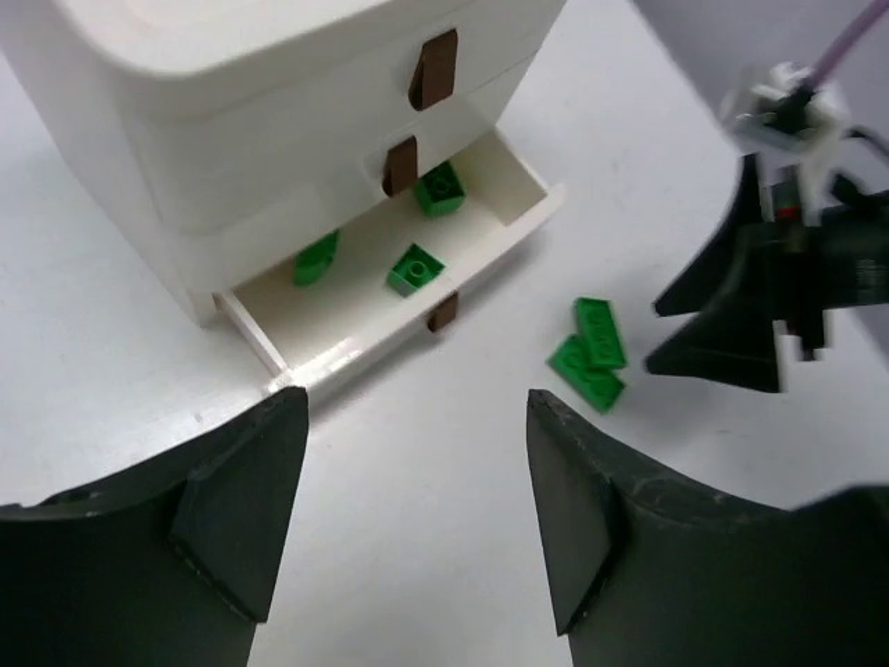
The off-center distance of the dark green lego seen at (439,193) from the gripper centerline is 0.8 cm right.
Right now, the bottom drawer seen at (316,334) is 26.8 cm from the gripper tips.
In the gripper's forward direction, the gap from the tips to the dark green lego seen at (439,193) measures 28.4 cm.
